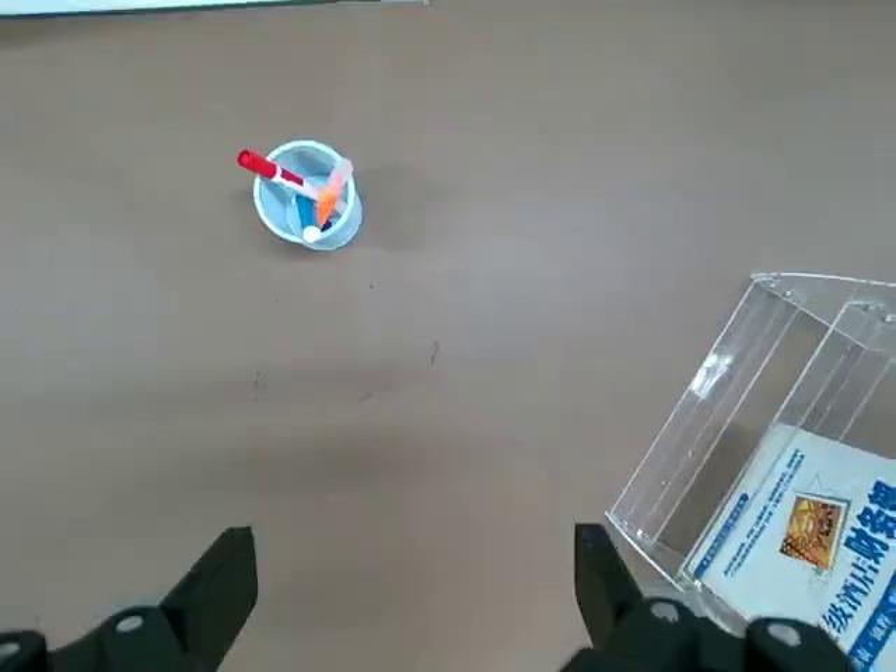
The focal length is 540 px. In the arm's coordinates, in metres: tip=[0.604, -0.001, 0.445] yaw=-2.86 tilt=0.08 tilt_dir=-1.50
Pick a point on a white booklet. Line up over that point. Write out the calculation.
White booklet: pixel (801, 542)
Going straight down, the gripper lands at: (437, 373)
Error right in the picture ≈ 0.300 m
Error up in the picture ≈ -0.126 m
Picture right, in the arm's axes = (cos(yaw), sin(yaw)) = (cos(-2.86), sin(-2.86)) = (-0.961, -0.278)
Picture up, in the arm's axes = (-sin(yaw), cos(yaw)) = (0.278, -0.961)
Move = error right × picture right + error up × picture up = 0.300 × (-0.961, -0.278) + (-0.126) × (0.278, -0.961) = (-0.323, 0.038) m
Target = tip + move = (0.604, -0.001) + (-0.323, 0.038) = (0.281, 0.037) m
Distance to move = √((-0.323)² + 0.038²) = 0.325 m
Already lined up (within 0.02 m)? 0.325 ≥ 0.02, so no
